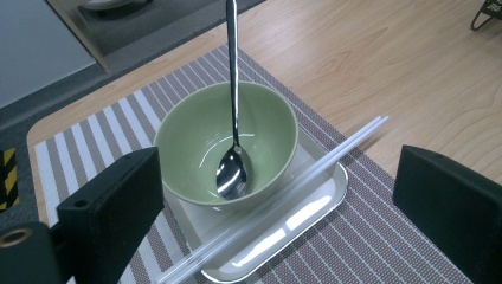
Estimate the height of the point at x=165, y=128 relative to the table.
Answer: 0.066 m
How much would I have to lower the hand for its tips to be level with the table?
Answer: 0.138 m
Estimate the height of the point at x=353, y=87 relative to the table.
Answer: 0.000 m
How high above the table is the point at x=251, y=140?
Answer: 0.015 m
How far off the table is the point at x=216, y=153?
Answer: 0.017 m
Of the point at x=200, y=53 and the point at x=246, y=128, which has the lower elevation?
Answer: The point at x=200, y=53
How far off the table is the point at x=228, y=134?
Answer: 0.021 m
